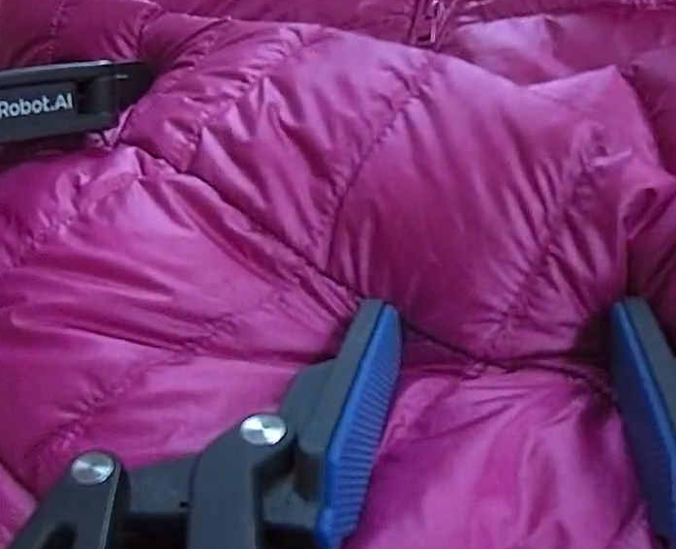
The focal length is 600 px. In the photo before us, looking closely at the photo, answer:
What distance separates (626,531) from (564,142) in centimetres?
7.7

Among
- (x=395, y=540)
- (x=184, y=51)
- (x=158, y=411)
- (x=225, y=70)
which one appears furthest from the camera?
(x=184, y=51)

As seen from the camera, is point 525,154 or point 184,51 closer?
point 525,154

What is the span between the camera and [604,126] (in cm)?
11.5

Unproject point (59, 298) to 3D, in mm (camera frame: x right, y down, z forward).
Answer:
(-66, 8, 128)

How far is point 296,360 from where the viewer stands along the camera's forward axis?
0.392 ft

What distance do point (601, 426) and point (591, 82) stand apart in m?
0.081

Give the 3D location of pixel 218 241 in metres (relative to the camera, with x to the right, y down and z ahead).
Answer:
(-0.027, -0.007, 0.134)

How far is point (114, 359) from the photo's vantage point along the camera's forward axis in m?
0.118

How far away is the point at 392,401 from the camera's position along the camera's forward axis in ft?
0.370

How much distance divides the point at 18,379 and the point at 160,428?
39mm

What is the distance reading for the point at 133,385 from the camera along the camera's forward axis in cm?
11.5

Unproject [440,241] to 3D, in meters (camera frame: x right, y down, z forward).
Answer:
(0.021, -0.007, 0.119)

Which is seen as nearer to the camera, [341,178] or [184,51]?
[341,178]

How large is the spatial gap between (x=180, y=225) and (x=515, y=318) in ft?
0.255

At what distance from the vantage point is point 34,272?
134 mm

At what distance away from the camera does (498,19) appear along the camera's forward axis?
0.518ft

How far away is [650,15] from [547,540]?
0.135 m

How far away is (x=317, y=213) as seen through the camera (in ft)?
0.427

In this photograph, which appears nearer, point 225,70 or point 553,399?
point 553,399

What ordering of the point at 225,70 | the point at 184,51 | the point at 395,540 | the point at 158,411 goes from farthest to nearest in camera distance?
the point at 184,51, the point at 225,70, the point at 158,411, the point at 395,540

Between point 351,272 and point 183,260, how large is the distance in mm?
38

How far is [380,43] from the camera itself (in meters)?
0.151
